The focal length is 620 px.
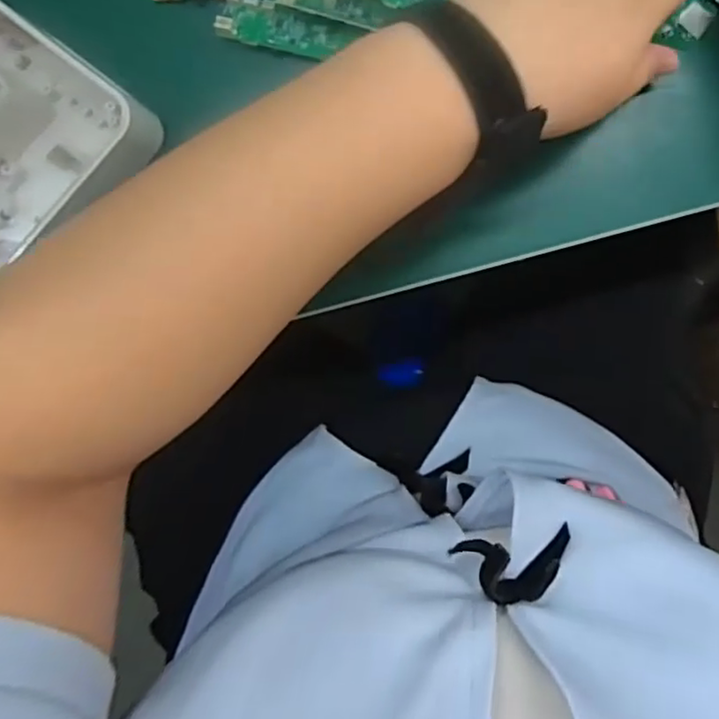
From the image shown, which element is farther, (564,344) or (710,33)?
(564,344)

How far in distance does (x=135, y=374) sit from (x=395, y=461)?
0.687 feet

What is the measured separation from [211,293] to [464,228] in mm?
153

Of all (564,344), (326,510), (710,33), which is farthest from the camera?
(564,344)

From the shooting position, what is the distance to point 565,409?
443 mm

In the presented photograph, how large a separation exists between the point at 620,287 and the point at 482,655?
0.35 meters

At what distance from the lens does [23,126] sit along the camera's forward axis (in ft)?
1.03

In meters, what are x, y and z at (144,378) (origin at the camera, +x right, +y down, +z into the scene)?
(-0.064, 0.002, 0.218)

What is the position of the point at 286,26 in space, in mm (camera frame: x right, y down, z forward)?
(-37, -172, 300)

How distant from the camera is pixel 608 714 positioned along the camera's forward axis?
0.22 m

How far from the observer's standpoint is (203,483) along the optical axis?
56.9cm

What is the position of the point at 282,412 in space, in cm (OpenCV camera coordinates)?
(-6.0, 3.7, 61.0)

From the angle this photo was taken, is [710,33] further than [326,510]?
No

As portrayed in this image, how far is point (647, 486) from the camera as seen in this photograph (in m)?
0.42

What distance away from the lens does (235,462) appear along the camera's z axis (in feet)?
1.94

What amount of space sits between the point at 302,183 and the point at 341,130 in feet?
0.07

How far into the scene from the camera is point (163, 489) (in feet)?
1.78

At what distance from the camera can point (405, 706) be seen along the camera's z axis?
0.22 m

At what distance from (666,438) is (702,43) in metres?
0.33

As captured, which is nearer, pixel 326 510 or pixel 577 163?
pixel 577 163

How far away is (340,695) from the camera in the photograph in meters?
0.23

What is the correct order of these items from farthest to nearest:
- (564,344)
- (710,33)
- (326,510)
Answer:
(564,344)
(326,510)
(710,33)

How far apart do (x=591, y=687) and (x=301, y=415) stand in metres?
0.42
